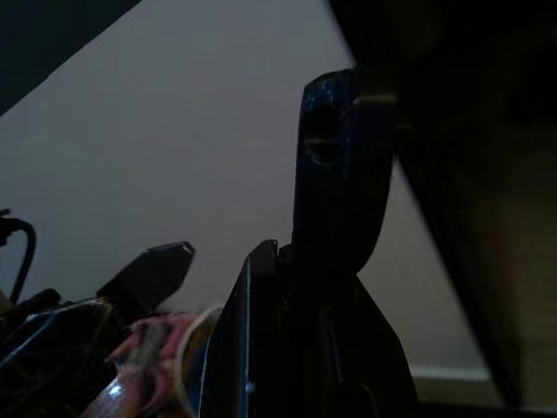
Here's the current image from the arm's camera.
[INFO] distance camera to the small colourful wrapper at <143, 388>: 994 millimetres
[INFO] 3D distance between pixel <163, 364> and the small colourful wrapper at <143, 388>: 65 millimetres
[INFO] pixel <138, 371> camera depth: 1022 millimetres
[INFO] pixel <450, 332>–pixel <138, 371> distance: 687 millimetres
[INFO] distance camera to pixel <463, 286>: 828 millimetres
